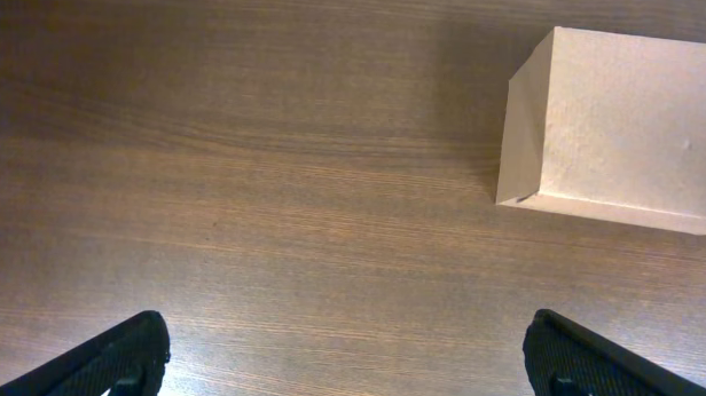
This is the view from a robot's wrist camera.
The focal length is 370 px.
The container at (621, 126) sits 276 mm from the camera.
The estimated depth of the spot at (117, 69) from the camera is 419 mm.
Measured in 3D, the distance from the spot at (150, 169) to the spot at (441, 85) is 324 mm.
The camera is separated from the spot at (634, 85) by 280 mm.
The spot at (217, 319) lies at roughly 372 mm from the camera.
